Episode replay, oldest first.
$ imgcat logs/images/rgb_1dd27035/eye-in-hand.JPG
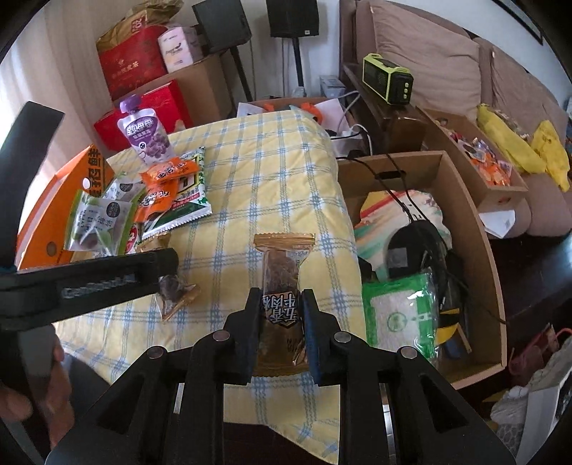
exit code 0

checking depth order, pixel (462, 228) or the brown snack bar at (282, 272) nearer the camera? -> The brown snack bar at (282, 272)
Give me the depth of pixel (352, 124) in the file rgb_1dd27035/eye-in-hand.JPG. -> 59 cm
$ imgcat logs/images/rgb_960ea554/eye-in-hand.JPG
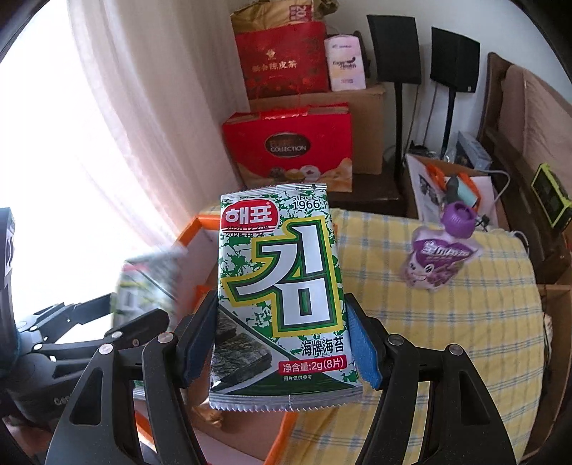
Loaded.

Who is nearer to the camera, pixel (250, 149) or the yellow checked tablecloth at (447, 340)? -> The yellow checked tablecloth at (447, 340)
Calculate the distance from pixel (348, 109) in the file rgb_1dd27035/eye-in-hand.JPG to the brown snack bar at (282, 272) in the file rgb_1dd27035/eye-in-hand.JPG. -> 69 cm
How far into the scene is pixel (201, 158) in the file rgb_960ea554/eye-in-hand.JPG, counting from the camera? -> 40 cm
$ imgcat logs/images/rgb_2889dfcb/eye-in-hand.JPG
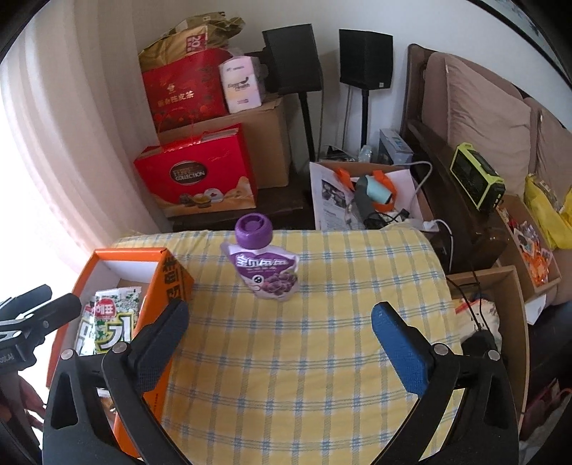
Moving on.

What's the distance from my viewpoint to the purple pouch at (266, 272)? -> 22 cm
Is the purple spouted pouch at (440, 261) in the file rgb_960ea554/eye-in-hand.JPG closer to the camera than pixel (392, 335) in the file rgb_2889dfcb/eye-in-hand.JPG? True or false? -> False
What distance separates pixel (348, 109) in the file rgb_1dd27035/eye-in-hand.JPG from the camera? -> 60 cm
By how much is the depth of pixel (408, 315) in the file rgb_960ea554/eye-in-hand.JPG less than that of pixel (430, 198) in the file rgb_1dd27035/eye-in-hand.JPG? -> 15 cm
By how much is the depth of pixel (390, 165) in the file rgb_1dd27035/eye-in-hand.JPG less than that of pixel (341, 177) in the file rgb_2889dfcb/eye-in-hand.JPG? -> 29 cm
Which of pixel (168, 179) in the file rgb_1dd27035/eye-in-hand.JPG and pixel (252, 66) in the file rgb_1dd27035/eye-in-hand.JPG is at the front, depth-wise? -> Pixel (168, 179) in the file rgb_1dd27035/eye-in-hand.JPG
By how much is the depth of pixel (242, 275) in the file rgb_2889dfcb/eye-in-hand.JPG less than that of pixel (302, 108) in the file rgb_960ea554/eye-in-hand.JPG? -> 24 cm
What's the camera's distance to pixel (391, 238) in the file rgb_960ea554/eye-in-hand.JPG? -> 26 cm
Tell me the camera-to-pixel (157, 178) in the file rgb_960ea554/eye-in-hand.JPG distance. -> 30 cm
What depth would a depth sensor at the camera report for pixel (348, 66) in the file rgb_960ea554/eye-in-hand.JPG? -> 42 cm
